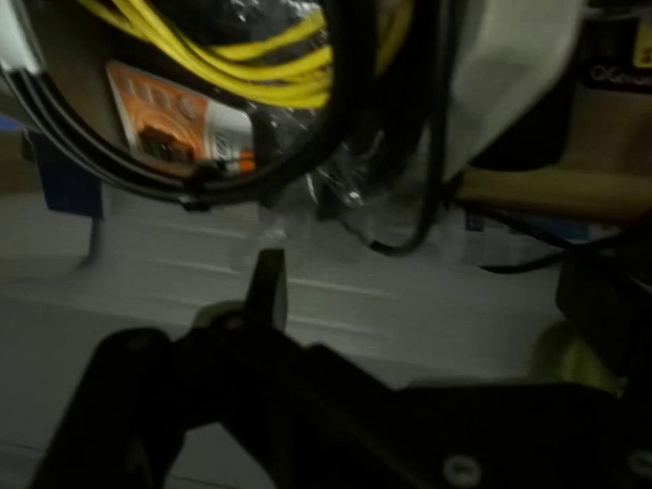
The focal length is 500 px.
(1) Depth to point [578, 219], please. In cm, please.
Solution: 34.4 centimeters
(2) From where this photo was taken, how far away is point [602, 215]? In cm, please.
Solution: 33.6 centimeters
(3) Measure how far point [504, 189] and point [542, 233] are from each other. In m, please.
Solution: 0.042 meters
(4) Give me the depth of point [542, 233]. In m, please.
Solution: 0.344 meters
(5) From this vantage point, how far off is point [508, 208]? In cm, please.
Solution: 35.1 centimeters
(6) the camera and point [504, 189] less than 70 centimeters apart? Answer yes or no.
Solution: yes
